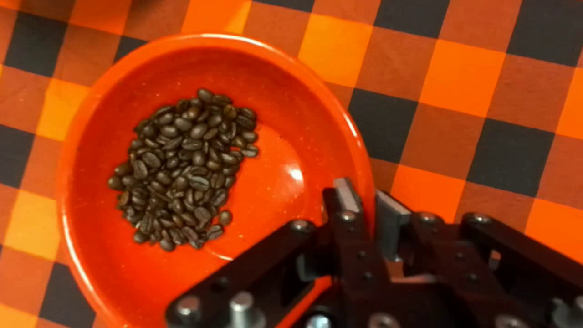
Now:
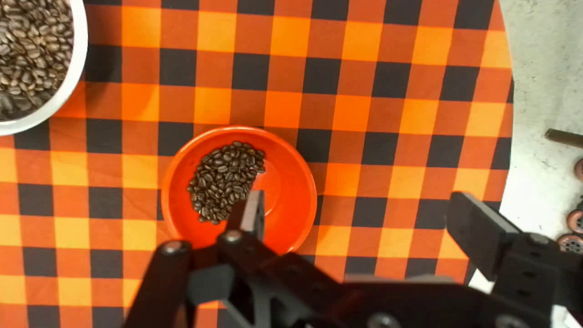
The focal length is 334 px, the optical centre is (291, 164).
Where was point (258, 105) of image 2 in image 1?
[414, 60]
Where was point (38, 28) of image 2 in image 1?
out of view
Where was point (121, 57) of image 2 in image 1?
out of view
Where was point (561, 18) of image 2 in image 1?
out of view
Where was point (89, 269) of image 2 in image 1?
[42, 298]
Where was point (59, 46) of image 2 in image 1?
out of view
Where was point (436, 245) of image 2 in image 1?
out of view
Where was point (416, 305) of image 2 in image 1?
on the gripper
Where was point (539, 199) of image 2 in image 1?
out of view
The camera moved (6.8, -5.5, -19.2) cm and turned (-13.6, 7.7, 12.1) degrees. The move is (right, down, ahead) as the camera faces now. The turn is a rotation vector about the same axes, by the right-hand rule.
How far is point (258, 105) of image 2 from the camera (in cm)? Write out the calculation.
In image 1: (414, 60)
Lens distortion: small
Corrected for the turn = (414, 60) rotated by (13.6, -7.7, -12.1) degrees = (342, -51)
Disparity in y = -51 - 105 = -156 px
Pixels from centre = -51 - 164 = -215 px
Depth = (focal length × move down - pixels from centre × move ahead) / disparity = (334 × (-5.5) - (-215) × (-19.2)) / (-156) = (-1837 - 4128) / (-156) = -5965 / (-156) = 38.2 cm
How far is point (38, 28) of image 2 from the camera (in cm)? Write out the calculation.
In image 1: out of view, so can't triangulate
Depth by eye ≈ 34.4 cm
